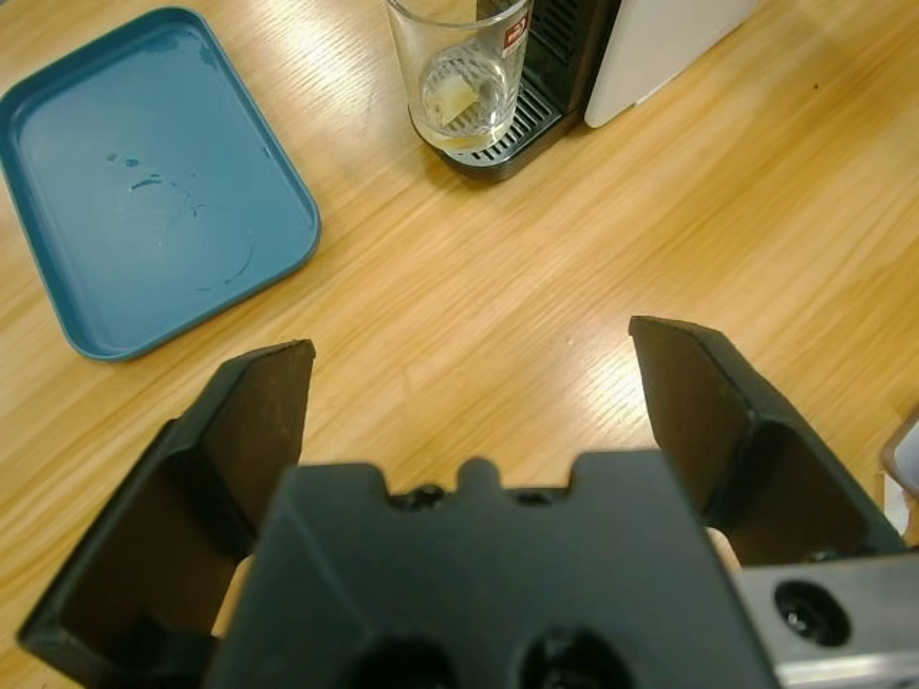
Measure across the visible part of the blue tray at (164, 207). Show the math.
Real size ≈ 17.1 cm
Edge pixels: (31, 244), (262, 118)
Size in the image = sqrt((262 - 31)^2 + (244 - 118)^2) = 263 px
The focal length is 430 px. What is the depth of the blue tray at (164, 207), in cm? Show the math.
Depth = focal length * real size / size in the image = 430 * 17.1 / 263 = 28.0 cm
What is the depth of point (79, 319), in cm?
26.4
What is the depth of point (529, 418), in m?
0.258
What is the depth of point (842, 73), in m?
0.309
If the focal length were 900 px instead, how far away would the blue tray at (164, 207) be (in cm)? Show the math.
Depth = focal length * real size / size in the image = 900 * 17.1 / 263 = 58.5 cm
